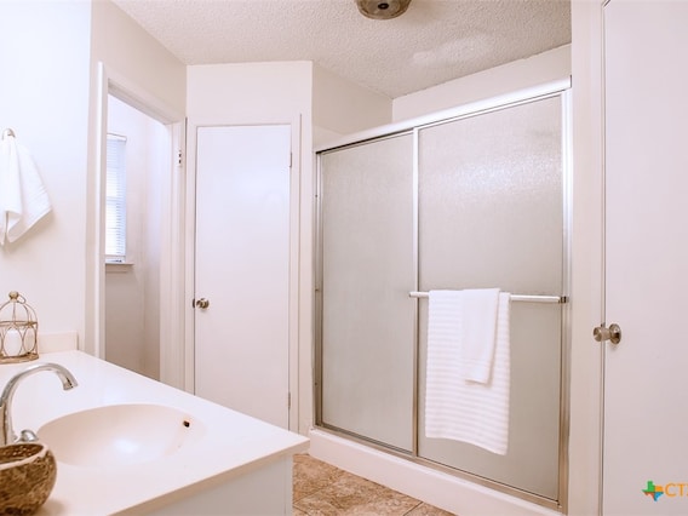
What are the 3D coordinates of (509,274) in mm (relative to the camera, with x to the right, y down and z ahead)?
(678, 67, 1775)

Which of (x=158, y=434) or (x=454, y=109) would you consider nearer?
(x=158, y=434)

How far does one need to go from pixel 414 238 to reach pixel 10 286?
1.64 meters

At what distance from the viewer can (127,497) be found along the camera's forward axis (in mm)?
637

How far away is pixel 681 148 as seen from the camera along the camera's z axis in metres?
1.00

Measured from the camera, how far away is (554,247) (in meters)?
1.65

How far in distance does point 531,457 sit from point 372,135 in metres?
1.67

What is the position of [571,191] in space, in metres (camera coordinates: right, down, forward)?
(0.83, -0.24, 1.57)

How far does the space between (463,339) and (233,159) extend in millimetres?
1718

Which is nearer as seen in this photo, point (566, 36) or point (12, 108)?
point (12, 108)

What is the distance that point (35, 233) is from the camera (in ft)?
5.64

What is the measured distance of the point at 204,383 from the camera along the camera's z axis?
2.65 meters

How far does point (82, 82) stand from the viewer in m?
1.87

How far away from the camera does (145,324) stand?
3.25 metres

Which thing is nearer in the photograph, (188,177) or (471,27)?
(471,27)

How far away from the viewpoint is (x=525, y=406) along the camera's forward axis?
174cm

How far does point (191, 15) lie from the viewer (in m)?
2.16

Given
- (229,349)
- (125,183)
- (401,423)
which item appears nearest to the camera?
(401,423)

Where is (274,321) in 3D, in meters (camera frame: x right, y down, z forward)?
(-0.41, 0.37, 2.61)

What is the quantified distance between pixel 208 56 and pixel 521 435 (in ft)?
8.30

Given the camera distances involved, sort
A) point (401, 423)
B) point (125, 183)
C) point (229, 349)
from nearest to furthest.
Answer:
point (401, 423) < point (229, 349) < point (125, 183)

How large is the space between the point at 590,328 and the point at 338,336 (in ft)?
4.55

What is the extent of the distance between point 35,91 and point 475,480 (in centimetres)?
236
